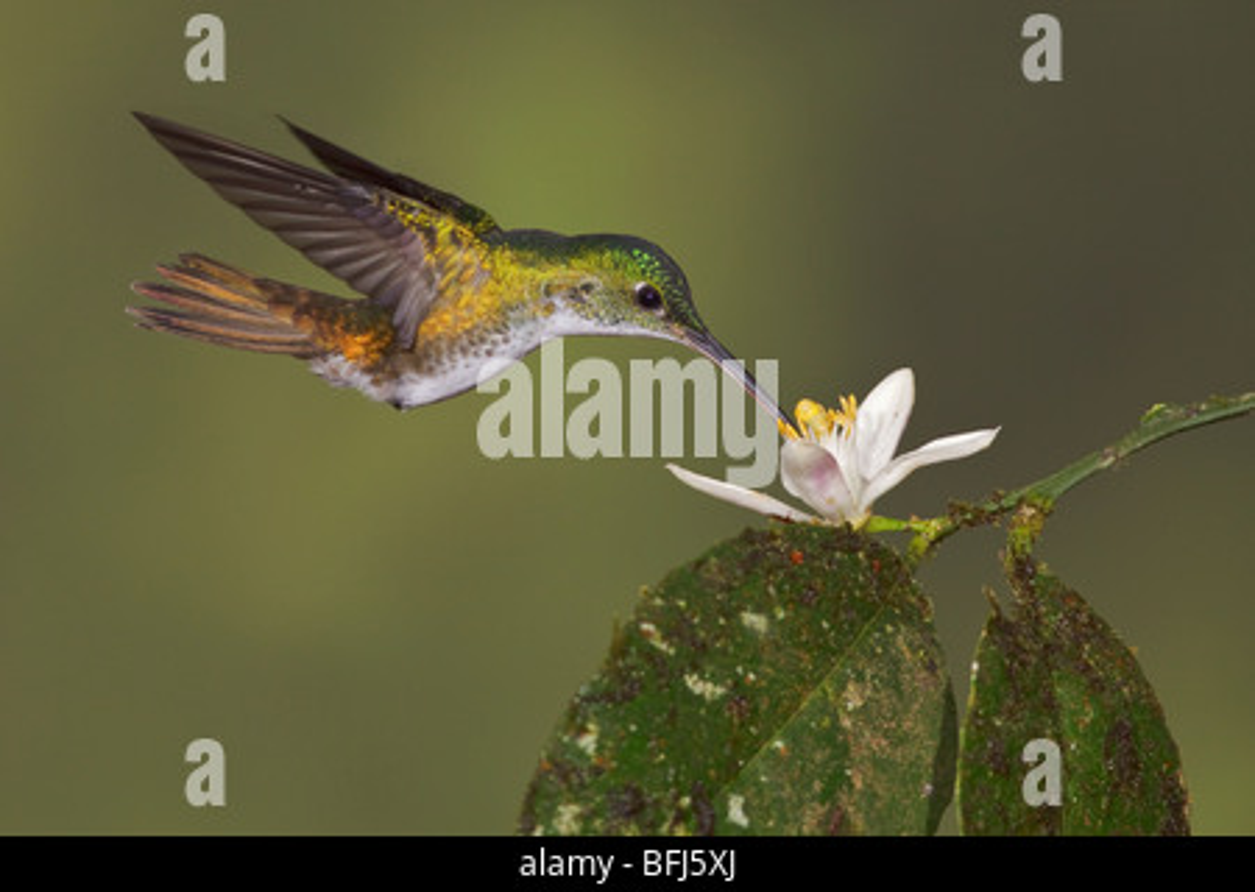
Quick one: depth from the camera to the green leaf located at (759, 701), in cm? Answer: Roughly 28.9 cm.
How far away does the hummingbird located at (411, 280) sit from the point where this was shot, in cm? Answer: Roughly 39.0 cm.
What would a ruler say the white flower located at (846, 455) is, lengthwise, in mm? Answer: Roughly 40 mm.
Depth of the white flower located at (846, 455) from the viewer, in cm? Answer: Roughly 34.8 cm.
